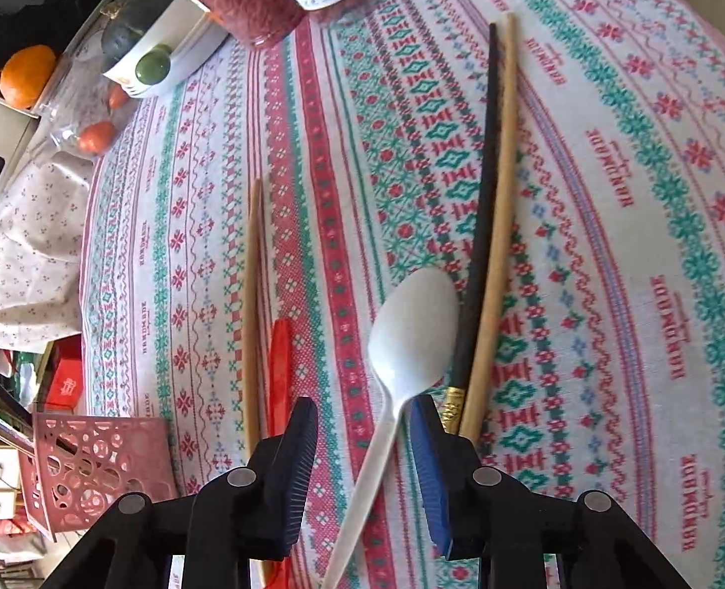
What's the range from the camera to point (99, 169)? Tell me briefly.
The image puts point (99, 169) at a depth of 35.8 centimeters.
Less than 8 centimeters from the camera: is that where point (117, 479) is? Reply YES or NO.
NO
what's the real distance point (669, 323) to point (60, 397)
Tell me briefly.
As the crow flies, point (669, 323) to point (60, 397) is 125.1 centimeters.
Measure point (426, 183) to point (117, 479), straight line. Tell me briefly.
From point (426, 183) to point (117, 479) it is 24.0 centimeters.
